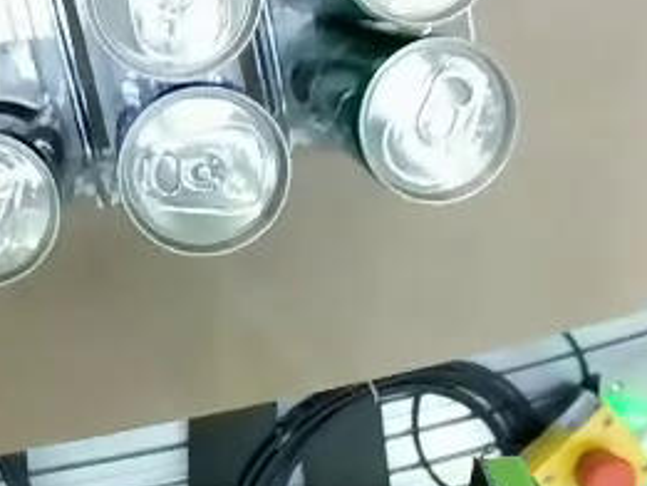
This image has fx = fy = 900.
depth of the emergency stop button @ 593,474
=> About 57.4 cm.
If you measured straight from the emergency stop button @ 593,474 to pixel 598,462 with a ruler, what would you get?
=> 1.0 cm
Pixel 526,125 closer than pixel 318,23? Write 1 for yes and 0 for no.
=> 0
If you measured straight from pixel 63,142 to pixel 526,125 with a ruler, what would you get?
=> The distance is about 22.3 cm.
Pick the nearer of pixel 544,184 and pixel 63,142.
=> Pixel 63,142, it seems.
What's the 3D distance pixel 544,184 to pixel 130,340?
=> It comes to 22.0 cm.
